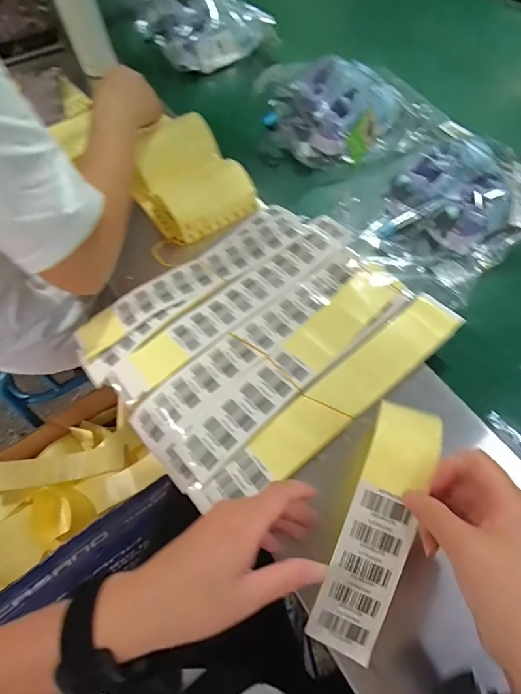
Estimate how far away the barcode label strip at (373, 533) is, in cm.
31.0
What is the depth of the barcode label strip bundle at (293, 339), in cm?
44.3
